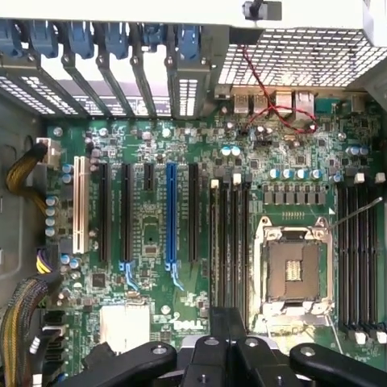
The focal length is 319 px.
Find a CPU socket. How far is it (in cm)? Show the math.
Pixel: (294, 275)
Edge pixels: (252, 264), (332, 266)
Size in the image = √((332 − 252)² + (266 − 264)²) = 80 px
Actual size ≈ 7.8 cm
Depth = focal length × actual size ÷ size in the image = 319 × 7.8 ÷ 80 = 31.1 cm
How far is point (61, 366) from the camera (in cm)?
28.6
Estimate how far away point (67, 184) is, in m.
0.29
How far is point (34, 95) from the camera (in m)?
0.23
